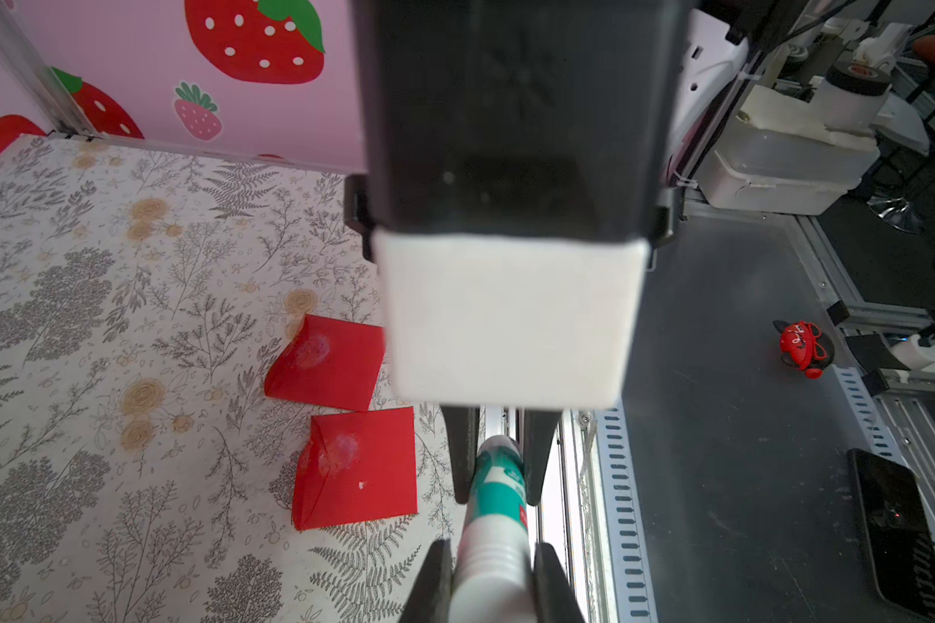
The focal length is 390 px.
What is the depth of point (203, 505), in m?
0.355
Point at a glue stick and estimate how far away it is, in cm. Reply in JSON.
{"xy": [491, 619], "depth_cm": 8.1}
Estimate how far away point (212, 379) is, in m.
0.414
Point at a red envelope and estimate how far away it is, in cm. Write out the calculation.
Pixel: (326, 369)
Opposite edges: (280, 354), (378, 371)
Size in the image = √((378 - 280)² + (371 - 354)²) = 99 px
Real size ≈ 11.1 cm
Distance = focal length × real size / size in the image = 390 × 11.1 / 99 = 43.7 cm
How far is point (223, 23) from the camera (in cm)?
50.8
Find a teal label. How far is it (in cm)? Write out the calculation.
Pixel: (498, 477)
Opposite edges: (472, 485), (524, 489)
Size in the image = √((524 - 472)² + (489 - 485)²) = 52 px
Real size ≈ 1.5 cm
Distance = focal length × real size / size in the image = 390 × 1.5 / 52 = 11.2 cm
